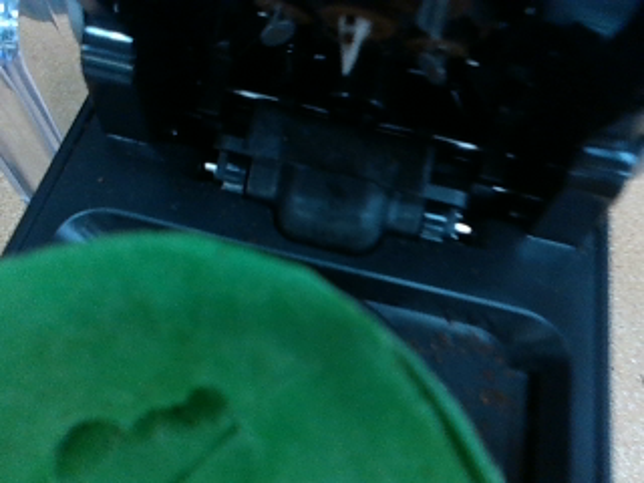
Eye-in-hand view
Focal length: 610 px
1. what is distance of the point at (393, 141) to the camera
I need it in centimeters.
12.7 centimeters
2. what is distance of the point at (103, 49) to the camera
I need it in centimeters.
11.7 centimeters
3. what is distance of the point at (270, 254) to the camera
I need it in centimeters.
12.7 centimeters
4. what is distance of the point at (469, 246) to the camera
I need it in centimeters.
13.0 centimeters
5. what is distance of the point at (49, 153) to the camera
I need it in centimeters.
19.3 centimeters
6. what is distance of the point at (151, 166) to the camera
I need it in centimeters.
13.2 centimeters
7. Depth estimate for the point at (123, 137), please. I need it in centimeters.
13.4 centimeters
